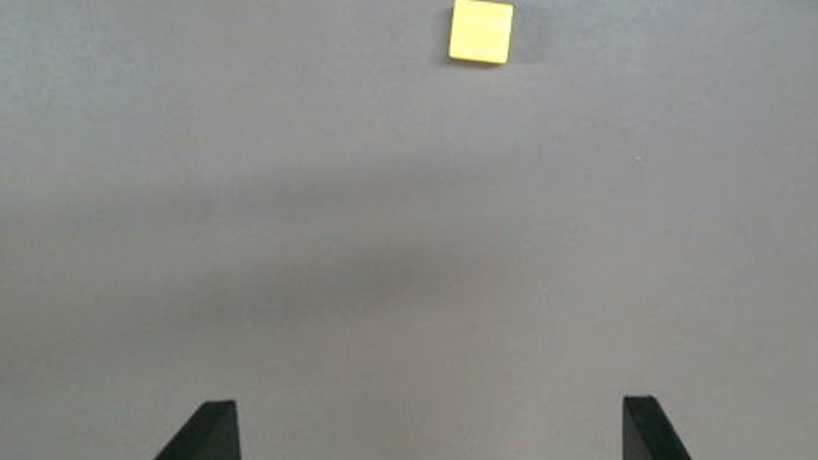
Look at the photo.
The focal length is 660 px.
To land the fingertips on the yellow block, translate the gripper 0.7 inches to the right, 5.5 inches up and 16.0 inches forward.
